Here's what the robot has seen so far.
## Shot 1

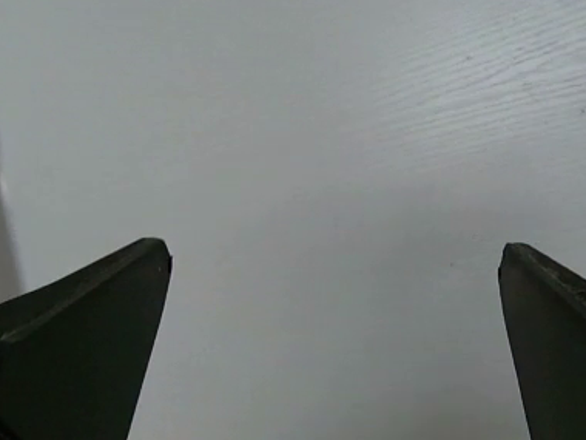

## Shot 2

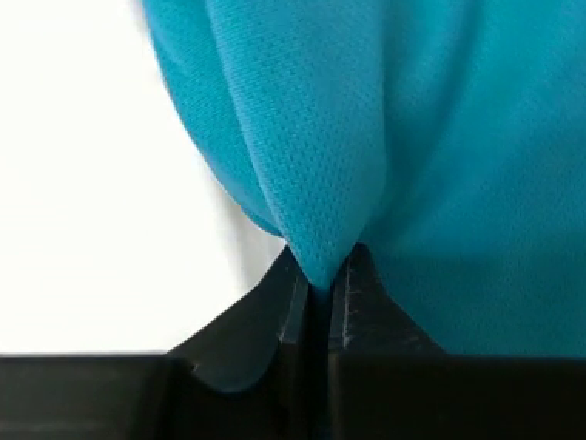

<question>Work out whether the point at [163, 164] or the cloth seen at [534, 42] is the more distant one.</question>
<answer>The point at [163, 164] sits farther back.</answer>
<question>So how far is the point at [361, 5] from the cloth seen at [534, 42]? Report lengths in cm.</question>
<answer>My estimate is 4.8 centimetres.</answer>
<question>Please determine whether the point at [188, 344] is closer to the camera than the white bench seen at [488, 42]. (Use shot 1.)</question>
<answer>No.</answer>
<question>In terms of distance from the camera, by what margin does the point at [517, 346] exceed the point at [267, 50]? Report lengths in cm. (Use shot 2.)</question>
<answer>My estimate is 4.5 centimetres.</answer>
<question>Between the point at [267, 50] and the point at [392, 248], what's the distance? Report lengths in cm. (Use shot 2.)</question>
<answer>It's about 6.3 centimetres.</answer>
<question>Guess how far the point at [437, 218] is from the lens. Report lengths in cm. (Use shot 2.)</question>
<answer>15.2 centimetres.</answer>
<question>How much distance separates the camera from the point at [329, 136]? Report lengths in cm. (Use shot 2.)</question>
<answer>The point at [329, 136] sits about 11.7 centimetres away.</answer>
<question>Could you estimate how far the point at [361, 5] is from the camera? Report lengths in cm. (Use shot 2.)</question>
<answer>It's about 12.5 centimetres away.</answer>
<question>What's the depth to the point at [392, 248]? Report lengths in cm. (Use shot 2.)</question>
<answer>The point at [392, 248] sits about 15.4 centimetres away.</answer>
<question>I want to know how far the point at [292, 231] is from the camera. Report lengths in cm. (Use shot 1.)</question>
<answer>The camera is 39.2 centimetres from the point at [292, 231].</answer>
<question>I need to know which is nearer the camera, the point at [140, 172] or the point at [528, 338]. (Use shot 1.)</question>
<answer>That would be the point at [528, 338].</answer>
